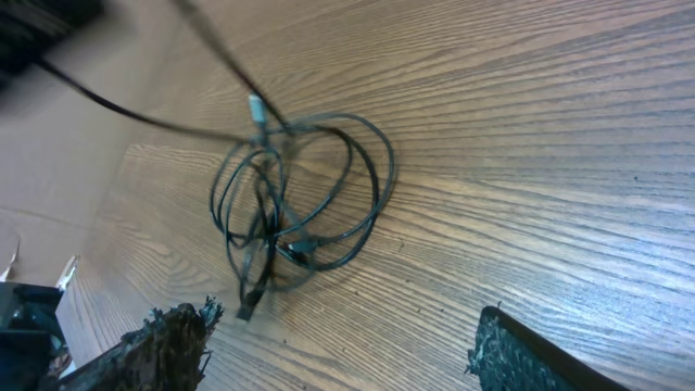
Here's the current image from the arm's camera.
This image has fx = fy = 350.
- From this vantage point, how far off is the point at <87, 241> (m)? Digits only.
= 0.833
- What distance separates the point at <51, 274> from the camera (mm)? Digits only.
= 809
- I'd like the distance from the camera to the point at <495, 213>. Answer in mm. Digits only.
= 239
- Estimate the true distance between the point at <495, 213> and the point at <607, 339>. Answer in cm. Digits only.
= 9.2
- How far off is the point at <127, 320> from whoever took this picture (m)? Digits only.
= 0.553
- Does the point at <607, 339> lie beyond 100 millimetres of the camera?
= Yes
